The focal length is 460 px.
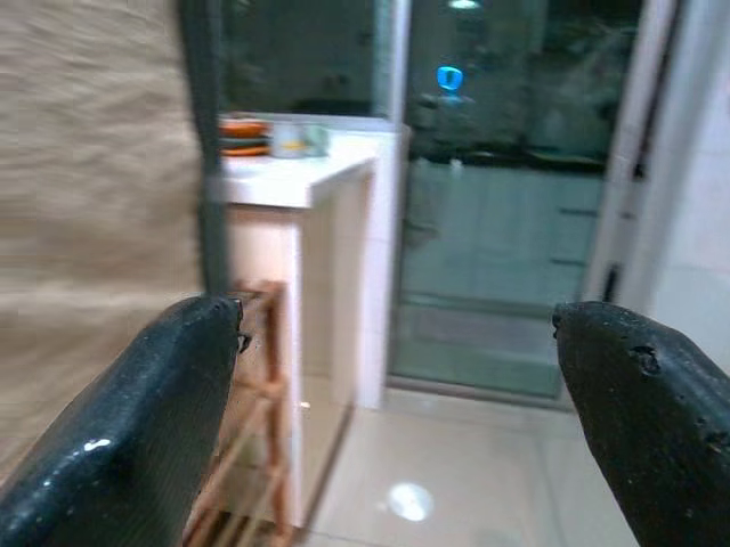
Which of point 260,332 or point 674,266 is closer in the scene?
point 260,332

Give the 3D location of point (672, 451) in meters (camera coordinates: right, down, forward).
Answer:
(0.043, 0.026, 0.066)

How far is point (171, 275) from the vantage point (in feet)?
1.53

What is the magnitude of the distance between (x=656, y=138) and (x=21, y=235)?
1237 mm

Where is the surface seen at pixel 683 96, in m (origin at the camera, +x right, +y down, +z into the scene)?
(0.702, -0.378, 1.021)

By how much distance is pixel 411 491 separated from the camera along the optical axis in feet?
3.50

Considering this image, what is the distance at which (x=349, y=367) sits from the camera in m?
1.18

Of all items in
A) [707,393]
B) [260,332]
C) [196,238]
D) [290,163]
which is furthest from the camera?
[290,163]

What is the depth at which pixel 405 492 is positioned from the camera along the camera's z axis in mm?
1063

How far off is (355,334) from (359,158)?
457mm

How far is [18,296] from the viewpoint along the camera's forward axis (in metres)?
0.31

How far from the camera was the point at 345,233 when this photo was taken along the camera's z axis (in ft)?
3.28

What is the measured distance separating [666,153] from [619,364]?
1.22 metres

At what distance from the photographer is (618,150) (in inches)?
44.91

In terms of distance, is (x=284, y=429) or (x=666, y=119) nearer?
(x=284, y=429)

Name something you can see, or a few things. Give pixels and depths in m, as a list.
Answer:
- container [299, 139]: 1.005 m

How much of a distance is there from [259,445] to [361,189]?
606mm

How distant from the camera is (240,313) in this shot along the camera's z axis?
0.327 feet
